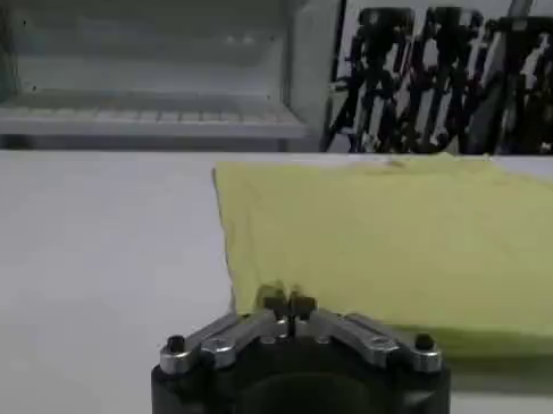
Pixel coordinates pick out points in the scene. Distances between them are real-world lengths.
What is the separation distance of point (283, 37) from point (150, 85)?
0.490 meters

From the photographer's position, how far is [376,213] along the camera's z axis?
0.442m

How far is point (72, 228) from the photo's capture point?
0.365 meters

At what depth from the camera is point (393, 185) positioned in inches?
20.85

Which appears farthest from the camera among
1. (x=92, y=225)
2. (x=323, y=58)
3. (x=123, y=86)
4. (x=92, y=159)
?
(x=123, y=86)

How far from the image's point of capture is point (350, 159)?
628 mm

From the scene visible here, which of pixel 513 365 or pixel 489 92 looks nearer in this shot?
pixel 513 365

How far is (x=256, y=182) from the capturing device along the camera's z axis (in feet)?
1.646

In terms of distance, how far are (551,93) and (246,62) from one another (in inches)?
41.84

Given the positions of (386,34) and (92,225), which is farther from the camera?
(386,34)

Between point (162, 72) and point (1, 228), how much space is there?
3.461 feet

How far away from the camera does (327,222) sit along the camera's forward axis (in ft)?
1.348

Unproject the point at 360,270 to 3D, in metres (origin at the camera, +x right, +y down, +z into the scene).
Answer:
(0.073, 0.055, 0.328)

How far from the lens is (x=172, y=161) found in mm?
554

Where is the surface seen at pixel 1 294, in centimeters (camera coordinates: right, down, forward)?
(-20.6, 6.6, 27.2)

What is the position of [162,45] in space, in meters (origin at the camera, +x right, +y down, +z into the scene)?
(-0.382, -0.542, 1.250)

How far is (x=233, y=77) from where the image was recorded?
133.8 centimetres

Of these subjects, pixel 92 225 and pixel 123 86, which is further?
pixel 123 86

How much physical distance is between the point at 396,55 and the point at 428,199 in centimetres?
74.1

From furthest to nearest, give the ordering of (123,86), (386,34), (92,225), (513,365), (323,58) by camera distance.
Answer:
(123,86), (386,34), (323,58), (92,225), (513,365)

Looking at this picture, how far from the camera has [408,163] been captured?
2.066ft

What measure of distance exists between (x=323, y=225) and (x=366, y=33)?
1.010 meters

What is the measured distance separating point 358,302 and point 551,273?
199 mm
